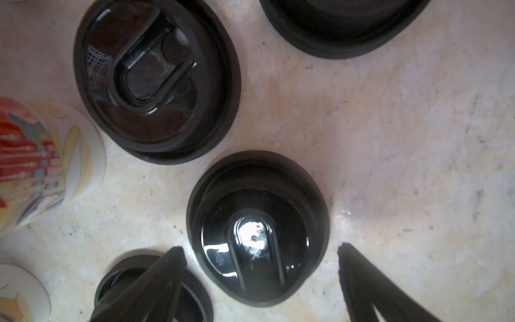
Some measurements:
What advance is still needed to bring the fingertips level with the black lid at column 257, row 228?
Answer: Approximately 1.1 centimeters.
